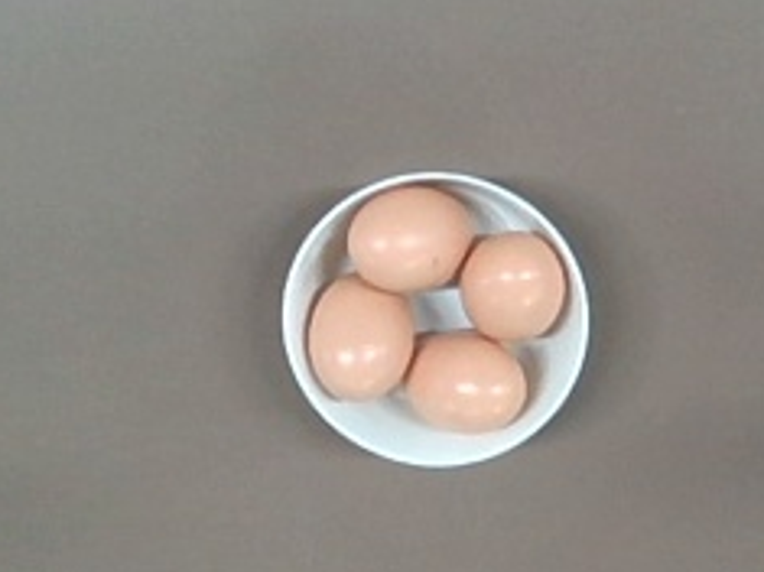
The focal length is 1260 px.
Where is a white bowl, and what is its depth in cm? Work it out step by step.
Pixel: (382, 427)
Edge pixels: (284, 320), (590, 320)
Apparent size = 590 - 284 = 306 px
Real size ≈ 12.1 cm
Distance from the camera = focal length * real size / apparent size = 1260 * 12.1 / 306 = 49.8 cm
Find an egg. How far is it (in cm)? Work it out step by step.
Pixel: (408, 235)
Edge pixels: (349, 238), (469, 238)
Apparent size = 469 - 349 = 120 px
Real size ≈ 4.6 cm
Distance from the camera = focal length * real size / apparent size = 1260 * 4.6 / 120 = 48.3 cm
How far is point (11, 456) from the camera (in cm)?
55.7
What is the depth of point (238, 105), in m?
0.513
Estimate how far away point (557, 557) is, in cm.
57.1
